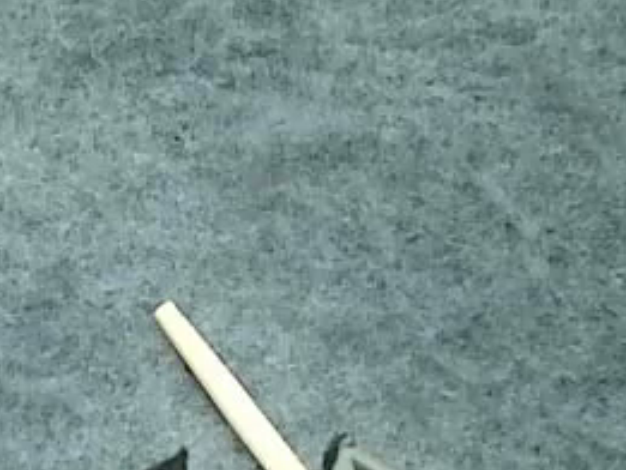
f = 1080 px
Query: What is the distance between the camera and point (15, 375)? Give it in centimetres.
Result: About 18.6 centimetres
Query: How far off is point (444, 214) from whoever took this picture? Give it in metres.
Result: About 0.191 metres
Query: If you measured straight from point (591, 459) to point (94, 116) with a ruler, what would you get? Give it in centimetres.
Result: About 10.5 centimetres
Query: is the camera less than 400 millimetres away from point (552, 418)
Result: Yep
